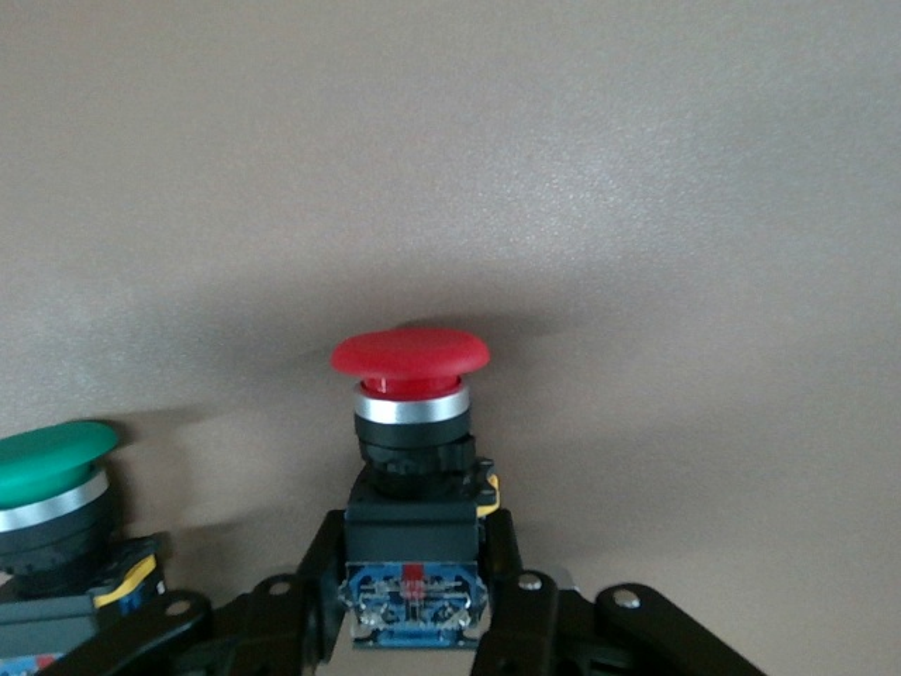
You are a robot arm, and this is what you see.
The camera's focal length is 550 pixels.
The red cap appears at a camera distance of 5.2 inches.
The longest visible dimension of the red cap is 1.6 inches.
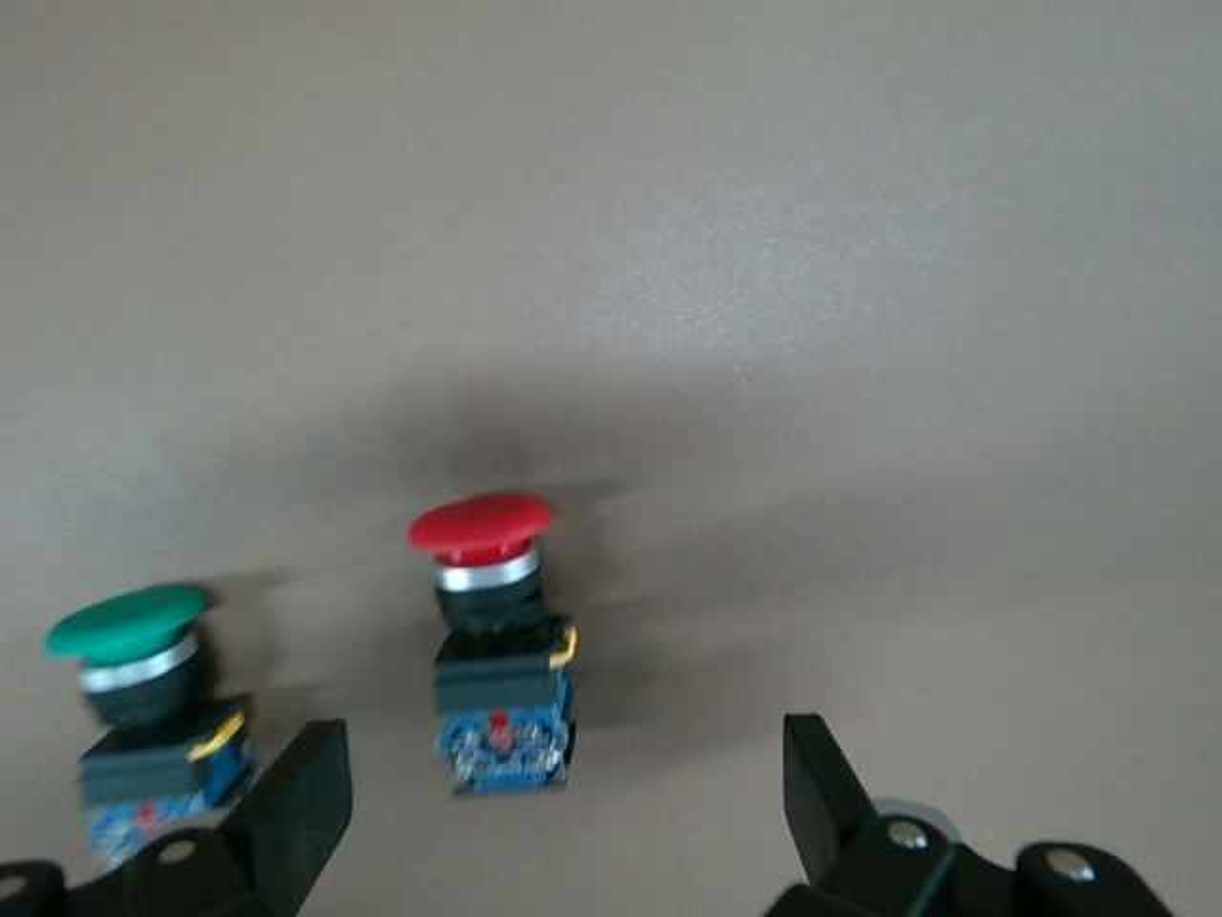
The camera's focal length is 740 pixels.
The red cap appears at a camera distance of 7.9 inches.
